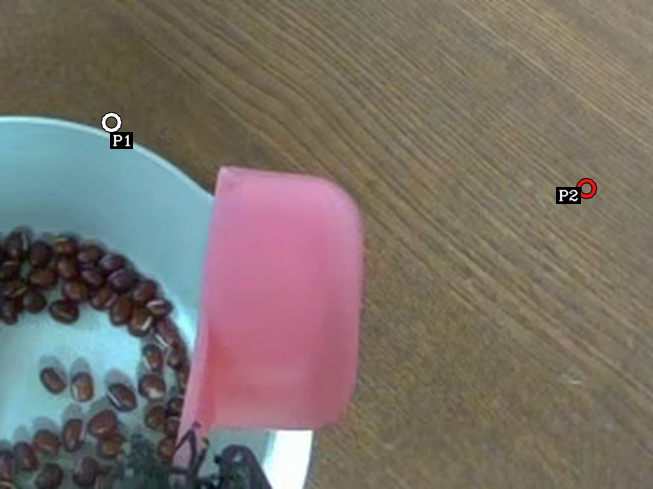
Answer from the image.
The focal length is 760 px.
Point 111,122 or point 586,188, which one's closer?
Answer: point 111,122
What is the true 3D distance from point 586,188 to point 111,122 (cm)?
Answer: 18.6 cm
